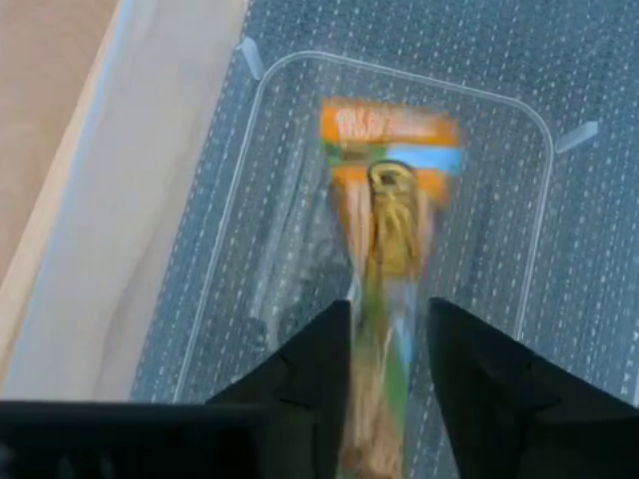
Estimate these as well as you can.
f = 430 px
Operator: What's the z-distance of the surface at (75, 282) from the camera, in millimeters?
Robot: Approx. 168 millimeters.
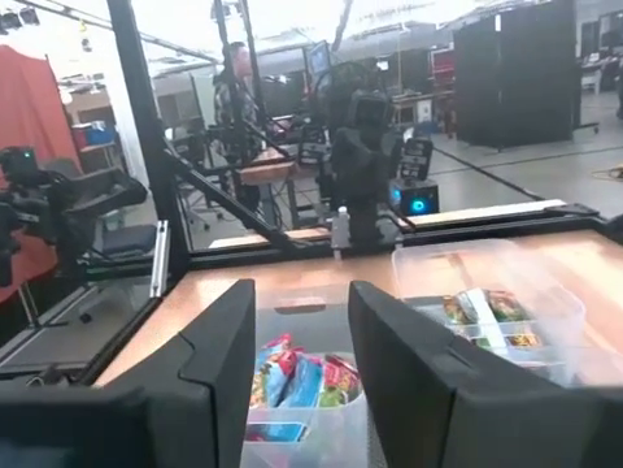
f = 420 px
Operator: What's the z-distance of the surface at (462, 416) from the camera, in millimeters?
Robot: Approx. 64 millimeters.
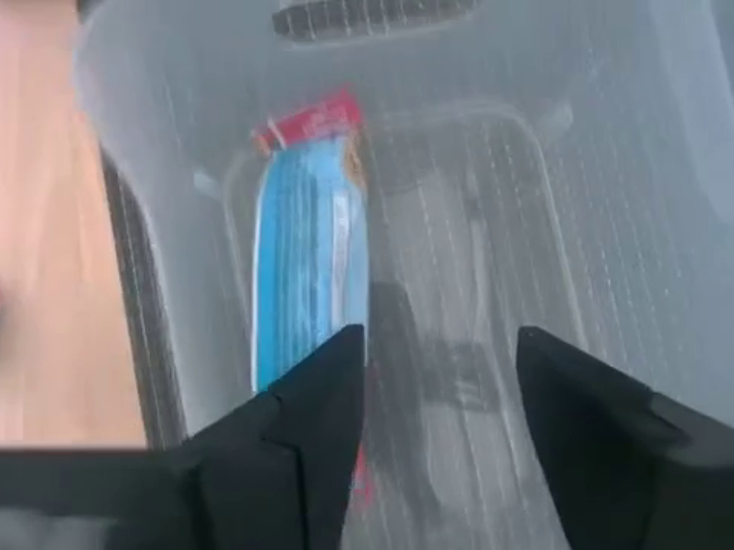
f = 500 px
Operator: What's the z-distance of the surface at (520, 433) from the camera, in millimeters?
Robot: Approx. 175 millimeters.
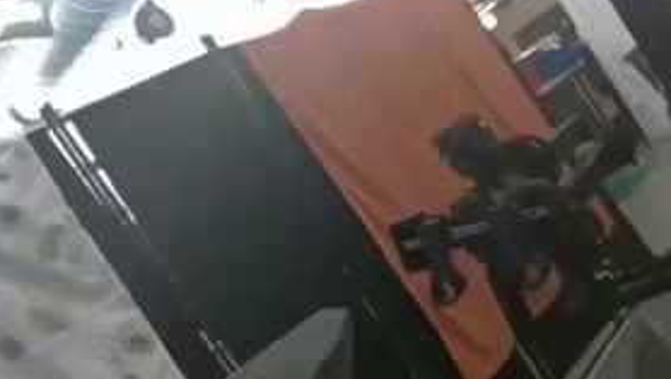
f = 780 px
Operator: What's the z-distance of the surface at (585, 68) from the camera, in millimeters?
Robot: Approx. 3385 millimeters.
